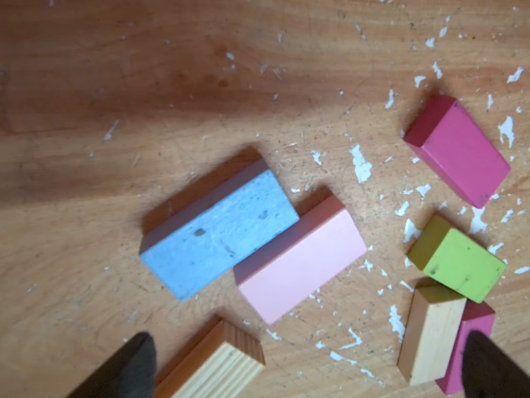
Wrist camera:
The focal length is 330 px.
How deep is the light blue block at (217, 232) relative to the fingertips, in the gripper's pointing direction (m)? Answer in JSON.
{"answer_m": 0.045}
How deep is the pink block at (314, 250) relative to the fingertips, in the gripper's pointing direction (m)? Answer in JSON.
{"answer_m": 0.056}
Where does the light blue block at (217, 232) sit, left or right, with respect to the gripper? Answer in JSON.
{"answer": "left"}
